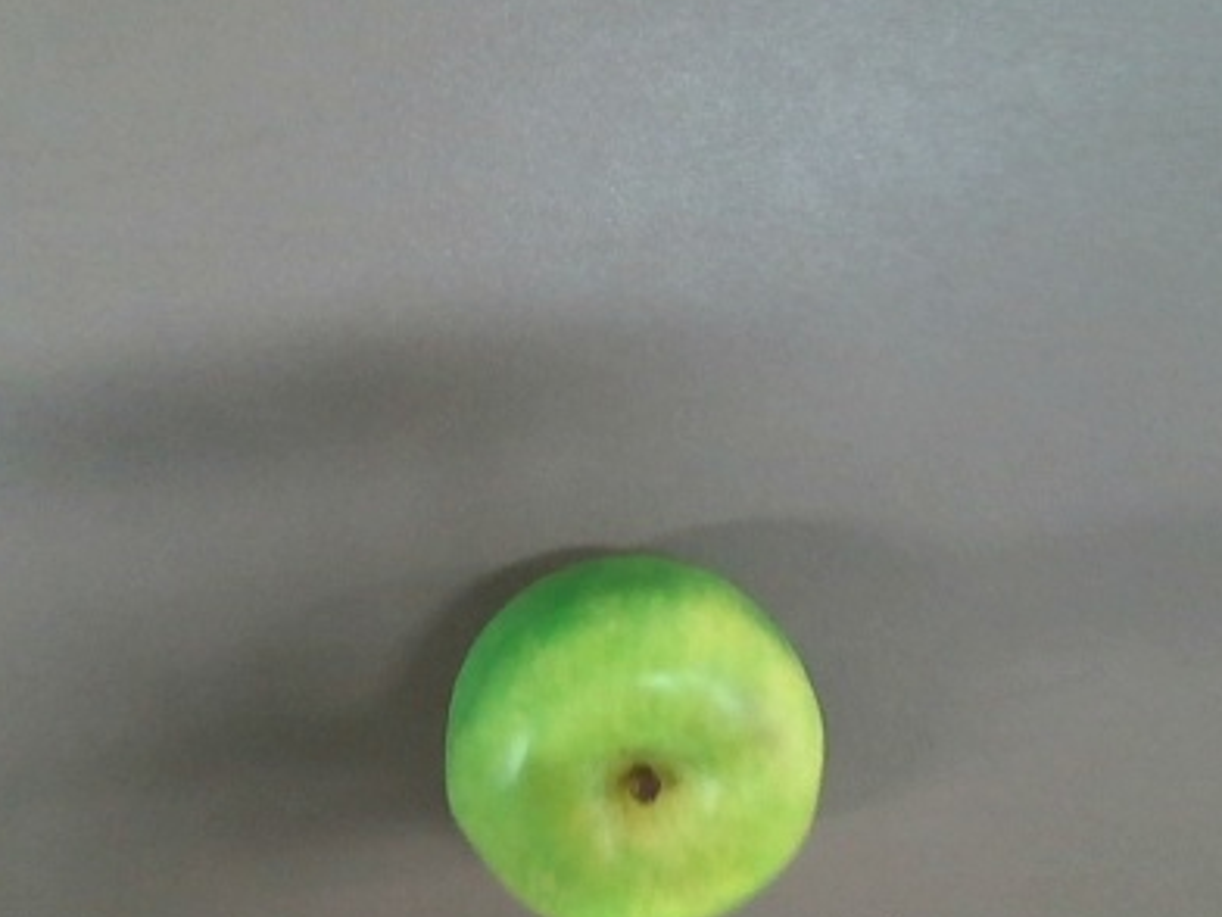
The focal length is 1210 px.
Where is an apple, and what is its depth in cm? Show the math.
Position in the image: (637, 743)
Endpoints: (508, 603), (758, 894)
Apparent size = √((758 − 508)² + (894 − 603)²) = 384 px
Real size ≈ 8.1 cm
Depth = focal length × real size / apparent size = 1210 × 8.1 / 384 = 25.5 cm
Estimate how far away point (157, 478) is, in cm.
29.5
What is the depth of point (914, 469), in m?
0.290
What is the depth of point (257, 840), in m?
0.317
